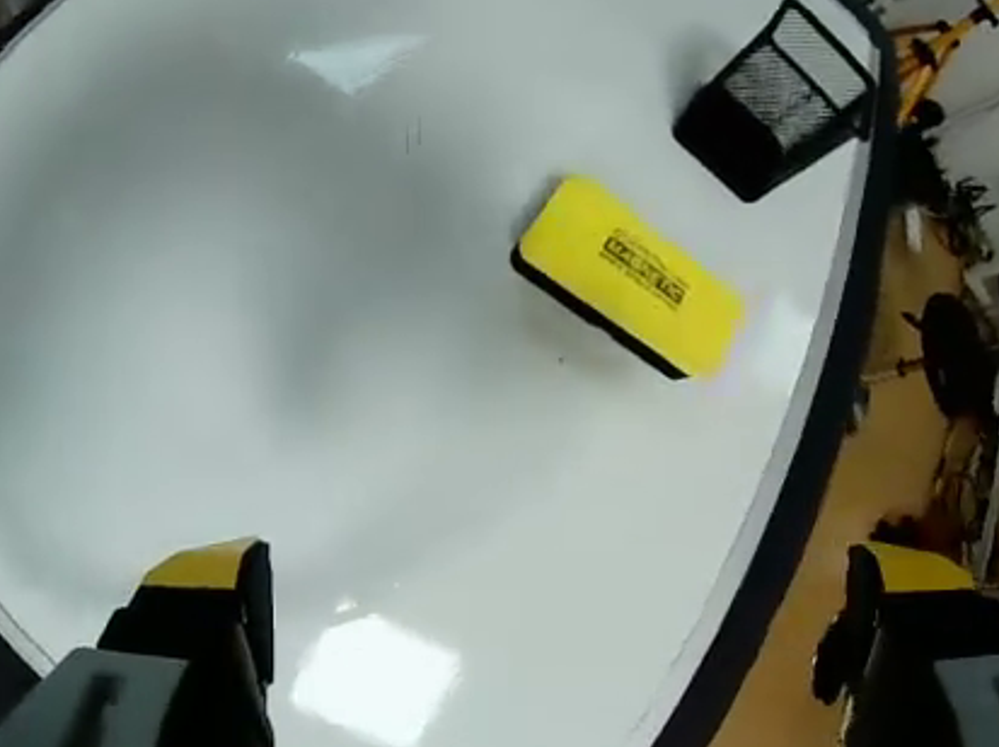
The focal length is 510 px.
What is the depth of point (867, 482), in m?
1.382
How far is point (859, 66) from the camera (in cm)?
24.1
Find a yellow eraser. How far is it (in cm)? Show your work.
Location: (586, 247)
Edges: (540, 215), (727, 348)
Size in pixels = √((727 - 540)² + (348 - 215)²) = 229 px
Physical size ≈ 10.9 cm
Distance from the camera = focal length · physical size / size in pixels = 510 · 10.9 / 229 = 24.3 cm
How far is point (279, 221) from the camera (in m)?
0.203
